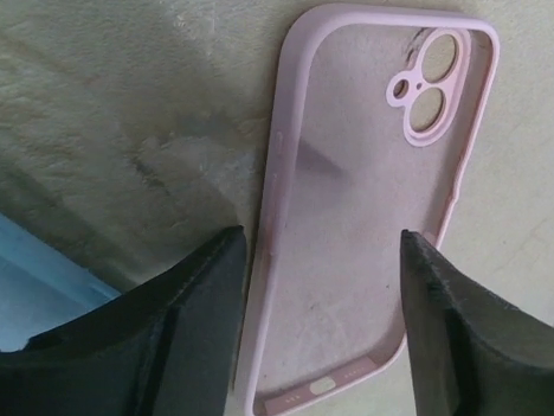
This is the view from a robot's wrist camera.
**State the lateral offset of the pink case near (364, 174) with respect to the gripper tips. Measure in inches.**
0.5 in right.

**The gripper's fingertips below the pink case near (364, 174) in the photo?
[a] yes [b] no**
a

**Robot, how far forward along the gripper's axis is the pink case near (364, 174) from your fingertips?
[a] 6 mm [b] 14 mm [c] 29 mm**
c

